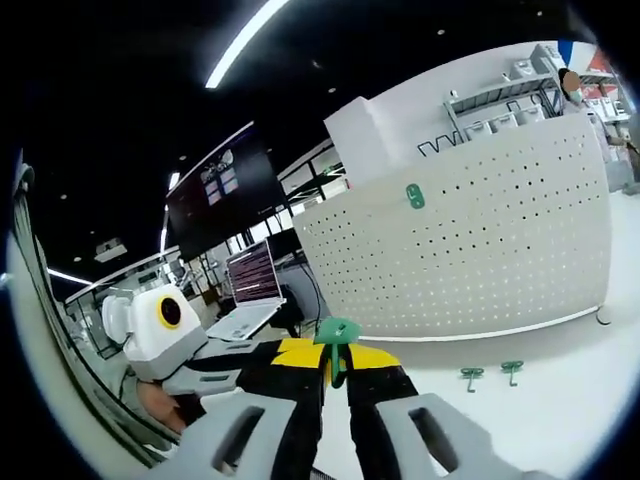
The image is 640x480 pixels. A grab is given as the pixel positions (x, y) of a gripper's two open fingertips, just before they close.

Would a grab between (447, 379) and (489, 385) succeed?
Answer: No

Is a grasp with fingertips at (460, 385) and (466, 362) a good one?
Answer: Yes

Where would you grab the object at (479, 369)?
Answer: [[459, 370], [484, 376]]

